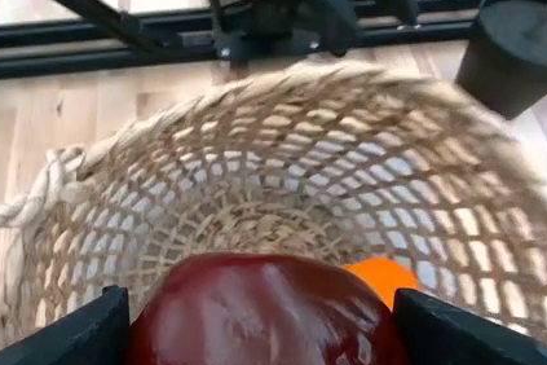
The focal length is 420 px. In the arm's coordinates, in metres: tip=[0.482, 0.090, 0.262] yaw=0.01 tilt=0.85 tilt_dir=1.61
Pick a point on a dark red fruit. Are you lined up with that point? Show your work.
Dark red fruit: pixel (269, 352)
Where the gripper would land if lowered vertically: (269, 303)
Error right in the image ≈ -0.001 m
Error up in the image ≈ -0.017 m
Image right, in the arm's axes = (cos(yaw), sin(yaw)) = (cos(0.01), sin(0.01)) = (1.000, 0.010)
Image up, in the arm's axes = (-sin(yaw), cos(yaw)) = (-0.010, 1.000)
Move = error right · image right + error up · image up = -0.001 · (1.000, 0.010) + (-0.017) · (-0.010, 1.000) = (-0.001, -0.017) m
Goal = tip + move = (0.482, 0.090) + (-0.001, -0.017) = (0.481, 0.073) m
Length of the move = √((-0.001)² + (-0.017)²) = 0.017 m
Lined up (within 0.02 m)? 0.017 < 0.02, so yes
